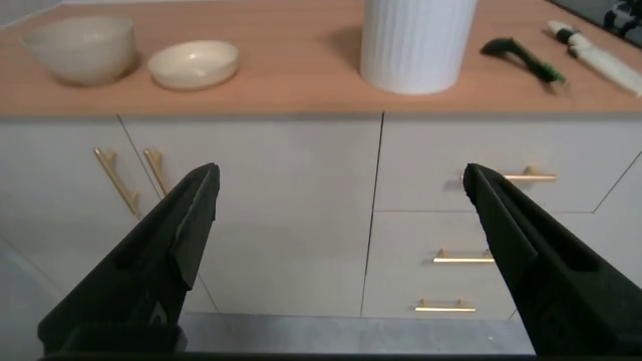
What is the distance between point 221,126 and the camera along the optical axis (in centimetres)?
47.2

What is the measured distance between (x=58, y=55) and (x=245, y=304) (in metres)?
0.72

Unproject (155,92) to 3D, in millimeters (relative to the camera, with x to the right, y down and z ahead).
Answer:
(-230, -122, 455)

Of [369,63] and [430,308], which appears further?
[430,308]

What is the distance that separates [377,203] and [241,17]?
0.51m

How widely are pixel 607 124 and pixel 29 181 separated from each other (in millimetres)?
934

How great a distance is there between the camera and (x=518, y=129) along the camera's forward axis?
0.46m

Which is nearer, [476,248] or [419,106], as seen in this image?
[419,106]

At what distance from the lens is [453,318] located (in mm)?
926

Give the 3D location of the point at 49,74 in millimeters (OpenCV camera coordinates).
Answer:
(-439, -170, 524)

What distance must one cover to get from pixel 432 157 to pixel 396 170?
58 mm

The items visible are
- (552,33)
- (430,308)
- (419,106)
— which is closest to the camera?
(419,106)

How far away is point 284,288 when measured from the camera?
0.83m

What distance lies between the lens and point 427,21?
1.200 feet

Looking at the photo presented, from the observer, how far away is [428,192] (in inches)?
21.58

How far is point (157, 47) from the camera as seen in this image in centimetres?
59.4

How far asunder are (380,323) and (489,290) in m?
0.32

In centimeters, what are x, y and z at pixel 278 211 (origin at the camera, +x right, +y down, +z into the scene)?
(-7.8, 5.8, 60.5)

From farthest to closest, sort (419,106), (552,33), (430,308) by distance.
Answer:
1. (430,308)
2. (552,33)
3. (419,106)

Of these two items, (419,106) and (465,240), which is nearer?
(419,106)

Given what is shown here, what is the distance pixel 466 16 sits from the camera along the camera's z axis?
1.236ft

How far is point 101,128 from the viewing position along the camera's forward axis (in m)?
0.49

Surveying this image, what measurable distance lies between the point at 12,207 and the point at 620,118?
1.05m
